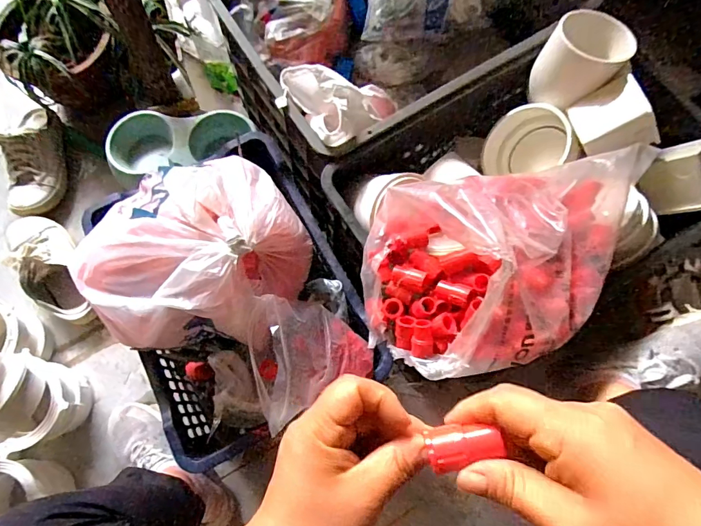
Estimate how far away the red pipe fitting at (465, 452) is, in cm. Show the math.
Edge pixels: (425, 457), (503, 437)
Actual size ~ 4.3 cm
Size in pixels = sqrt((503 - 425)**2 + (457 - 437)**2) = 81 px
Focal length ~ 410 px
Distance = focal length * actual size / size in pixels = 410 * 4.3 / 81 = 21.8 cm
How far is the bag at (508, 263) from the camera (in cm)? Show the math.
Edge pixels: (370, 330), (656, 153)
Actual size ~ 35.5 cm
Size in pixels = sqrt((656 - 370)**2 + (330 - 153)**2) = 336 px
Distance = focal length * actual size / size in pixels = 410 * 35.5 / 336 = 43.3 cm
